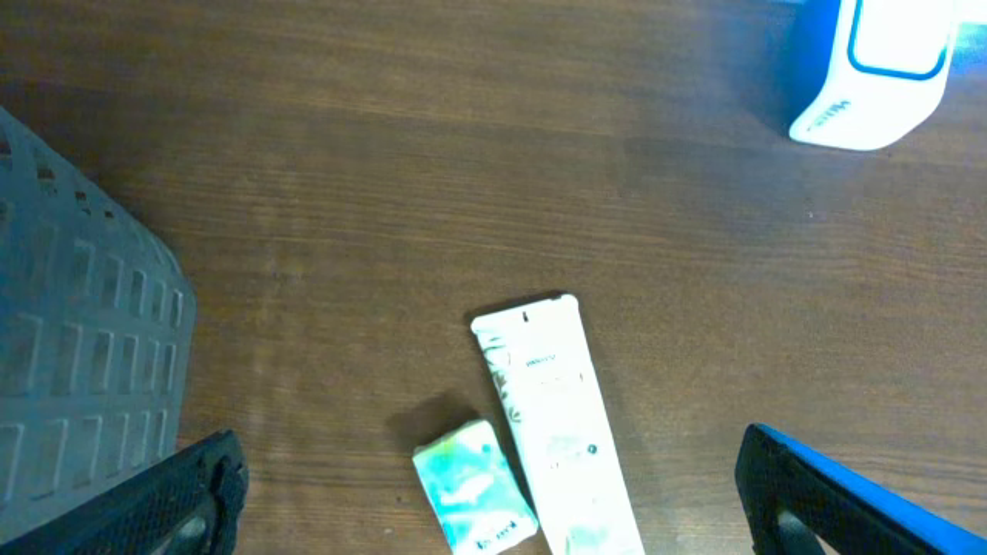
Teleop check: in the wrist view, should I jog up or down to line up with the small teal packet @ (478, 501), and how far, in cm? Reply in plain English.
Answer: Go 18 centimetres down.
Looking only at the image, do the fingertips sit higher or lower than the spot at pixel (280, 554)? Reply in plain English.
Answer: In the image, the fingertips appear higher than the spot at pixel (280, 554).
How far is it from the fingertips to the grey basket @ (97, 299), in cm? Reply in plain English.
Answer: Roughly 21 centimetres.
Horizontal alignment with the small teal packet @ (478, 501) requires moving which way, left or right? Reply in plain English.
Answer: Should be left.
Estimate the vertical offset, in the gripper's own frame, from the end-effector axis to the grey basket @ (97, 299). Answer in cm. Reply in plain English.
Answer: Go 3 centimetres down.
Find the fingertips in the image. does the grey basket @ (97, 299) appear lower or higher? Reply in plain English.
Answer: In the image, the grey basket @ (97, 299) appears higher than the fingertips.
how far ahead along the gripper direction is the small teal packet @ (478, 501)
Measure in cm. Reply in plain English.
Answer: That'd be 14 centimetres.
